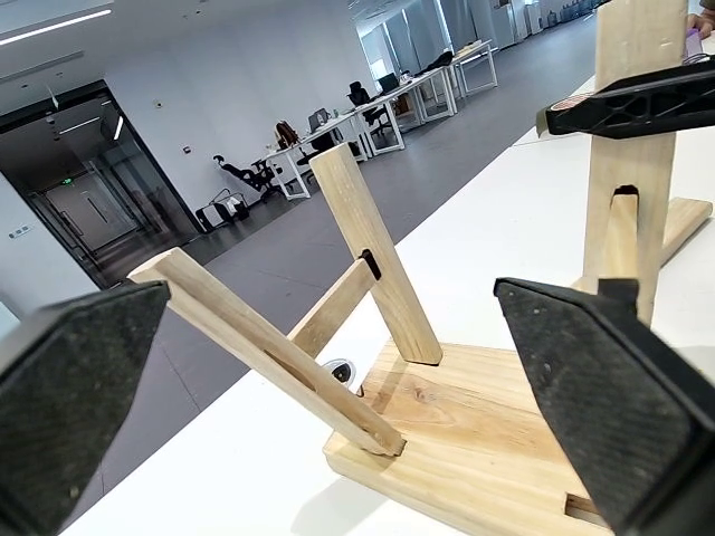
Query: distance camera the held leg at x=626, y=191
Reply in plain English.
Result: Seen from the camera, the held leg at x=626, y=191 lies at a depth of 183 millimetres.
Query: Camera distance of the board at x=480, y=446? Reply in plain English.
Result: The depth of the board at x=480, y=446 is 226 millimetres.
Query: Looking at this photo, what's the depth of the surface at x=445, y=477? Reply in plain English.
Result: The surface at x=445, y=477 lies at roughly 221 millimetres from the camera.
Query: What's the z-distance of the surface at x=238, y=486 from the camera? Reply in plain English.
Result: In this image, the depth of the surface at x=238, y=486 is roughly 325 millimetres.
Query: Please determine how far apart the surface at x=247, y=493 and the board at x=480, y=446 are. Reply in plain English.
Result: The Euclidean distance from the surface at x=247, y=493 to the board at x=480, y=446 measures 221 millimetres.
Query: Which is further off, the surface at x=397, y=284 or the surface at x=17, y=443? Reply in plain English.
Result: Between the surface at x=17, y=443 and the surface at x=397, y=284, the one that lies farther from the camera is the surface at x=397, y=284.
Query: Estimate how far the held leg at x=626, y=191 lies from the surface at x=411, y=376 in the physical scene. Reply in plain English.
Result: The 3D distance between the surface at x=411, y=376 and the held leg at x=626, y=191 comes to 206 millimetres.
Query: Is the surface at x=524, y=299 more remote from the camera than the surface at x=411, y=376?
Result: no
